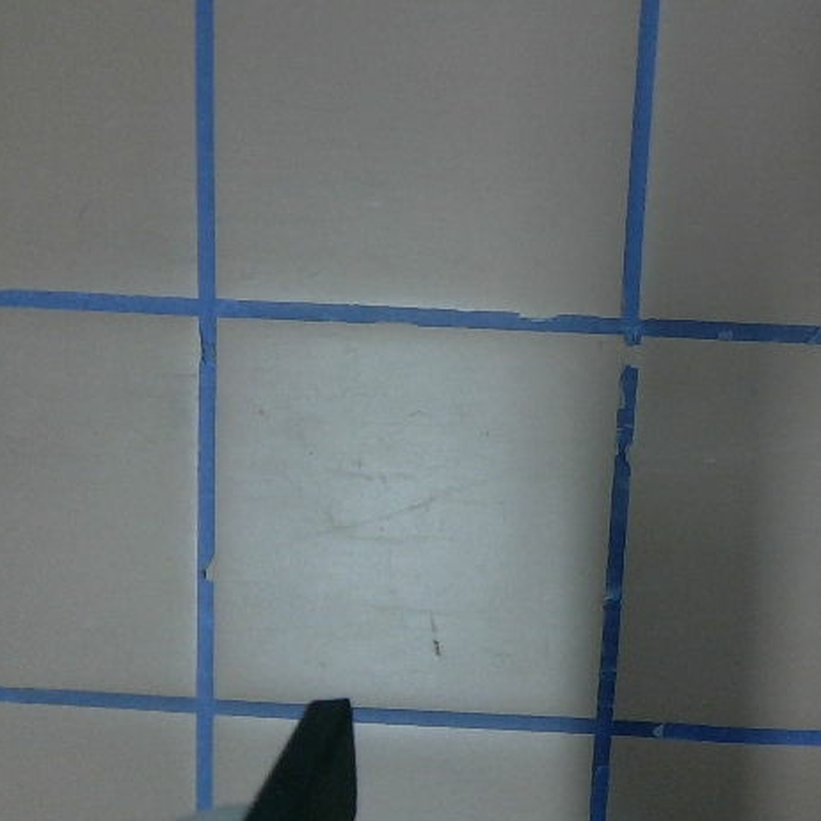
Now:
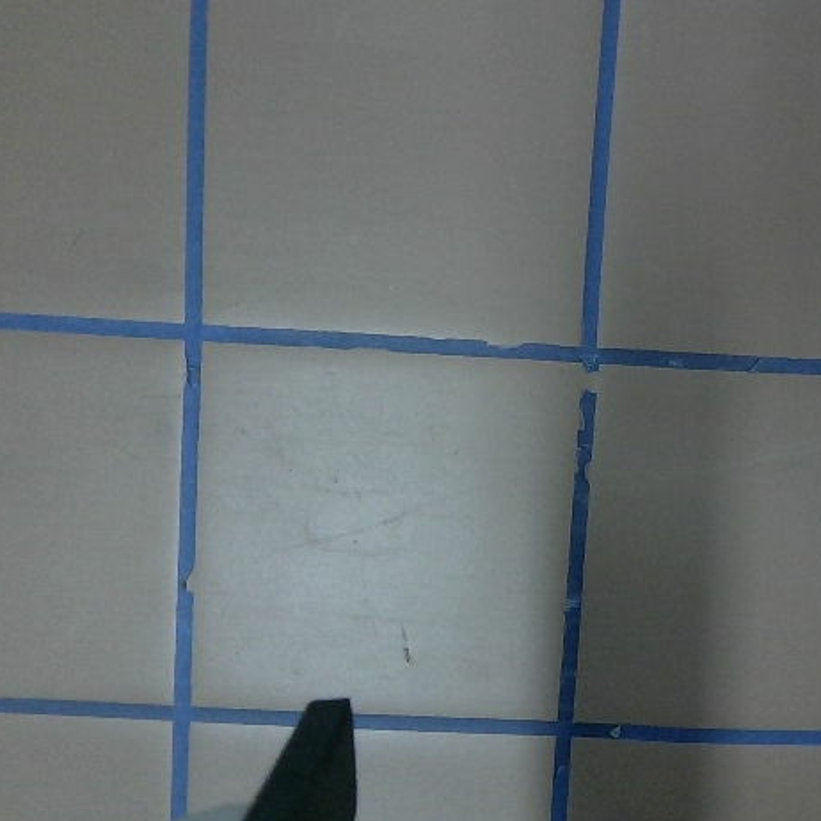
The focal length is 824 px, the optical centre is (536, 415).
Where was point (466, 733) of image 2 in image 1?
[500, 729]
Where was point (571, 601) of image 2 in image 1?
[610, 592]
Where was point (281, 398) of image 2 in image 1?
[300, 377]
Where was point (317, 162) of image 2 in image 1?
[333, 121]
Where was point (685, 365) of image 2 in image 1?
[735, 337]
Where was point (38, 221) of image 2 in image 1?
[43, 191]
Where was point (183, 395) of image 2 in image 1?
[198, 374]
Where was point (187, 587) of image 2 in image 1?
[207, 576]
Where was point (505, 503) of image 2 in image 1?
[540, 488]
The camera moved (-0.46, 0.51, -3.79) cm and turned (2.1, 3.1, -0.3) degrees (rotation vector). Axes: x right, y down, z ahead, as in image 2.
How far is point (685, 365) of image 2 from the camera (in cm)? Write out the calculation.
In image 1: (735, 337)
Lens distortion: small
With the camera's turn undone = (735, 337) rotated by (-2.1, -3.1, 0.3) degrees = (688, 369)
Shift in y = 369 − 365 = 4 px, too small to triangulate
Depth by eye ≈ 50.7 cm
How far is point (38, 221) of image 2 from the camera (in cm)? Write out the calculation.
In image 1: (43, 191)
Lens distortion: small
With the camera's turn undone = (43, 191) rotated by (-2.1, -3.1, 0.3) degrees = (-13, 213)
Shift in x = -13 − 38 = -51 px
Pixels from centre = -13 − 536 = -549 px
Depth = (focal length × move right − pixels from centre × move ahead) ÷ shift = (824 × (-0.46) − (-549) × (-3.79)) ÷ (-51) = (-379.04 − 2080.71) ÷ (-51) = -2459.75 ÷ (-51) = 48.2 cm
